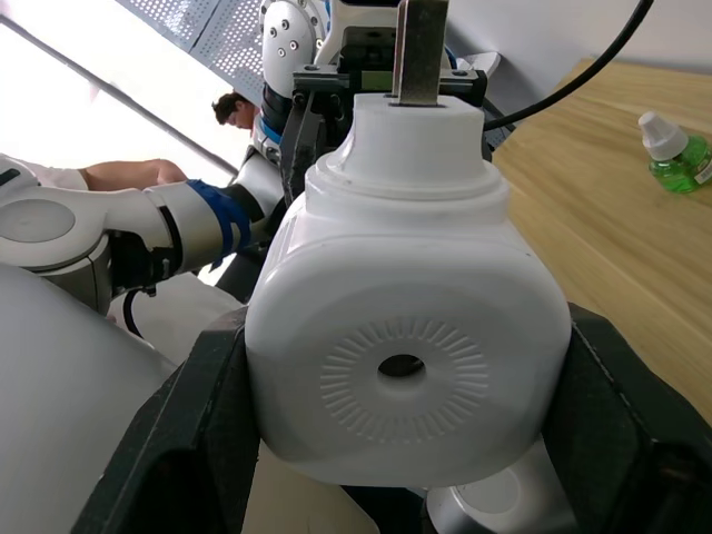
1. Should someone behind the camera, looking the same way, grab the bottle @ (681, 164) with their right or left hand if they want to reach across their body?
Left
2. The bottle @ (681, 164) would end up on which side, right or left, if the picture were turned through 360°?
Right
